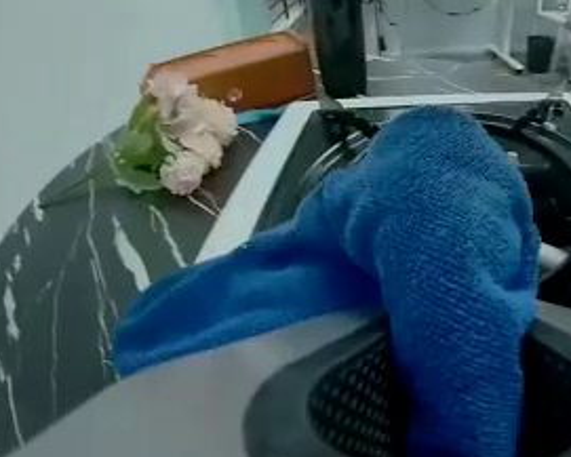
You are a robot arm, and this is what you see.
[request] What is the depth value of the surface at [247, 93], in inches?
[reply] 18.4
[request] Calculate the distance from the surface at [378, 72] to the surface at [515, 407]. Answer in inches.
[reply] 21.3
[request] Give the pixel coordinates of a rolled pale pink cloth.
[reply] not in view
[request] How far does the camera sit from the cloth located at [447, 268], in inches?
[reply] 2.6
